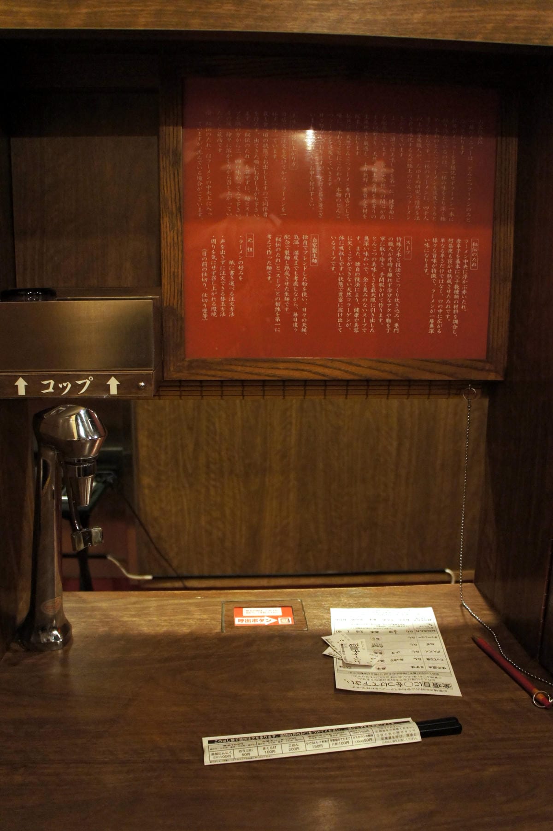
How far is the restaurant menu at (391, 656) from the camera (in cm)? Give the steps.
Edge pixels: (331, 609), (460, 695)
Actual span ≈ 17.5 cm
Span in the image = √((460 − 331)² + (695 − 609)²) = 155 px
Focal length ≈ 620 px
Distance from the camera = focal length × actual span ÷ span in the image = 620 × 17.5 ÷ 155 = 70.0 cm
